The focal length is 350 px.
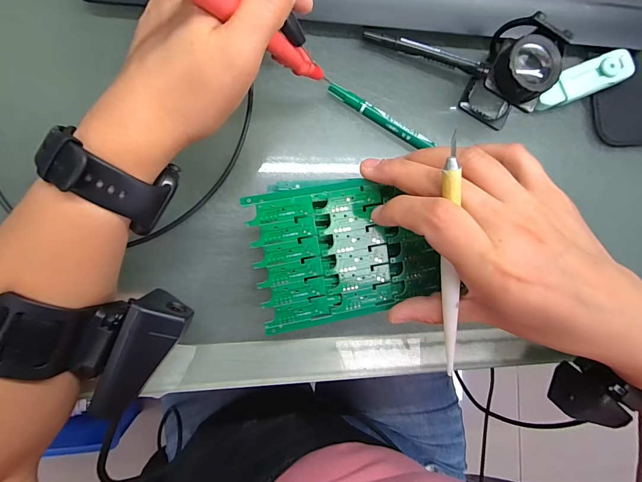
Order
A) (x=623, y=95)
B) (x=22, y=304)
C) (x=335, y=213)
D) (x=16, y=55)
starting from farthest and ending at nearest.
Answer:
1. (x=623, y=95)
2. (x=16, y=55)
3. (x=335, y=213)
4. (x=22, y=304)

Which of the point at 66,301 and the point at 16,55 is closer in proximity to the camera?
the point at 66,301

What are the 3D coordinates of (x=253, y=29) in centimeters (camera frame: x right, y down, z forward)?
(-3.0, -9.3, 15.3)

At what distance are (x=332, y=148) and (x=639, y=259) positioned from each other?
0.30 meters

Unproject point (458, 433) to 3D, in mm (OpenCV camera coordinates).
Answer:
(182, 255, 458)

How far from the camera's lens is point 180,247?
0.23 meters

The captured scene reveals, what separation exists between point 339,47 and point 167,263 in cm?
20.1

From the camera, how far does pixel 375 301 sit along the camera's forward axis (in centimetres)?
22.8

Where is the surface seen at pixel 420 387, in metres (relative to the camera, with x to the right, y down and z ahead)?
(0.124, 0.181, 0.429)

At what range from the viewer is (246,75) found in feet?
0.53

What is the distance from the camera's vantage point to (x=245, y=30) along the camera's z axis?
0.500 ft

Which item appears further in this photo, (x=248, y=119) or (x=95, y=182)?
(x=248, y=119)

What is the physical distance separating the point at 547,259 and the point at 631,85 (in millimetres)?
244

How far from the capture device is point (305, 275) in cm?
21.7

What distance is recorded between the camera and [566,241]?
0.17m

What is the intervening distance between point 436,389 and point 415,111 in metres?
0.35

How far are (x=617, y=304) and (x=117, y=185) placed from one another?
0.25 m

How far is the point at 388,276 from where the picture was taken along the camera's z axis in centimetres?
22.8

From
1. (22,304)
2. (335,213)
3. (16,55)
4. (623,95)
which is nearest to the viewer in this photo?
(22,304)

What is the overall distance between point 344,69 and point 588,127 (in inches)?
8.31

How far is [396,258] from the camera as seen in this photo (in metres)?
0.23

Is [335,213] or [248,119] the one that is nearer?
[335,213]

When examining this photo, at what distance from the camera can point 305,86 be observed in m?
0.26
